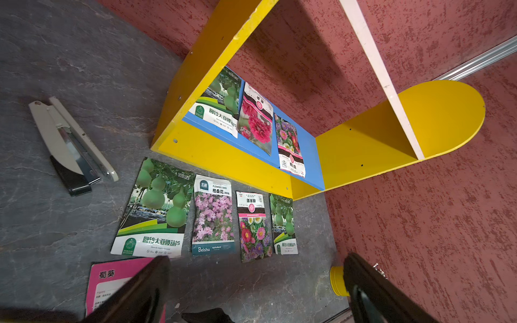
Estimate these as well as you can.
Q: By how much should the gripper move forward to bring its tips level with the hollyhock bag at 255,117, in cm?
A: About 39.6 cm
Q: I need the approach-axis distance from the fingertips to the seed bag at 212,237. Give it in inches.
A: About 9.1 in
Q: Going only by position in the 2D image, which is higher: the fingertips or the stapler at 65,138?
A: The stapler at 65,138
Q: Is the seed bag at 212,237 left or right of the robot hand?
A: Left
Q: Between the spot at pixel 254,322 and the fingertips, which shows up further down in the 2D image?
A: The spot at pixel 254,322
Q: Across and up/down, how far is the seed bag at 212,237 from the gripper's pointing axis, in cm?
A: 9.9 cm left, 24.4 cm down
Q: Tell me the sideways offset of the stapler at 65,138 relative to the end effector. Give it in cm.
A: 29.7 cm left
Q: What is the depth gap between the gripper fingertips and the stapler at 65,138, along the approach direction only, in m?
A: About 0.204 m
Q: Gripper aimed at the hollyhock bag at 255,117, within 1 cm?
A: No
